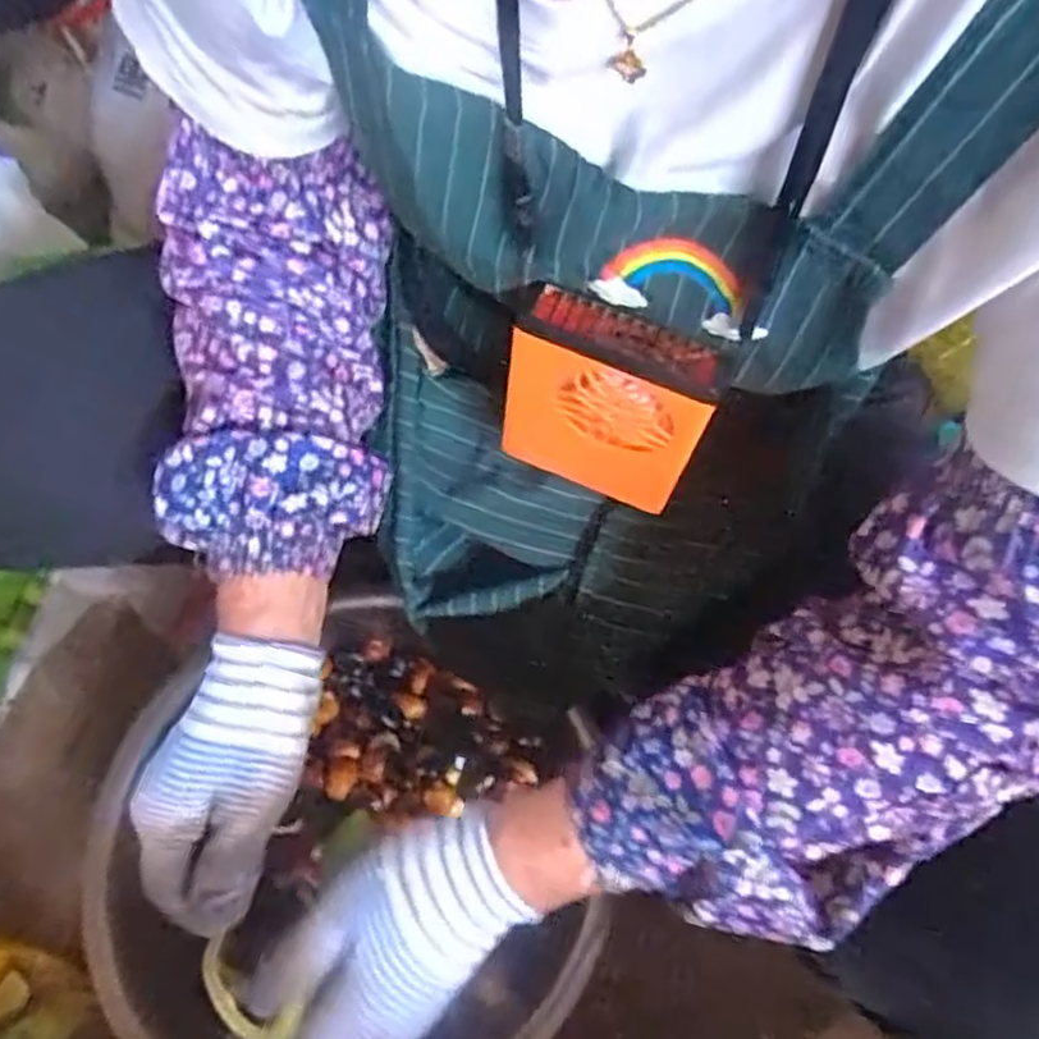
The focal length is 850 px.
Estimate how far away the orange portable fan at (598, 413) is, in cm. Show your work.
Edges: (510, 339), (710, 422)
True span ≈ 9.7 cm
Span in the image = √((710 − 510)² + (422 − 339)²) = 217 px
Depth = focal length × true span ÷ span in the image = 850 × 9.7 ÷ 217 = 38.0 cm
